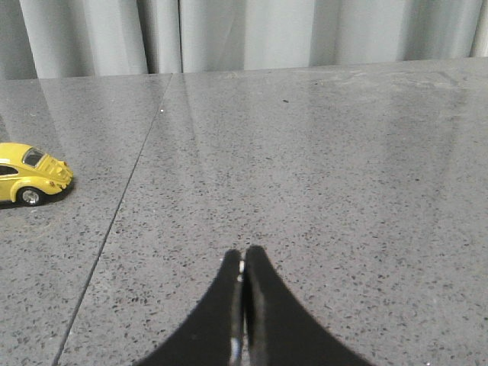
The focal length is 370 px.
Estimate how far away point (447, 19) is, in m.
0.661
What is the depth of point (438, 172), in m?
0.317
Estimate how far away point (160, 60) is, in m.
0.653
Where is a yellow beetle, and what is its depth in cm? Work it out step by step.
Pixel: (31, 174)
Endpoints: (36, 149), (36, 204)
Span in the image = 204 - 149 = 55 px
True span ≈ 4.6 cm
Depth = focal length × true span / span in the image = 370 × 4.6 / 55 = 30.9 cm
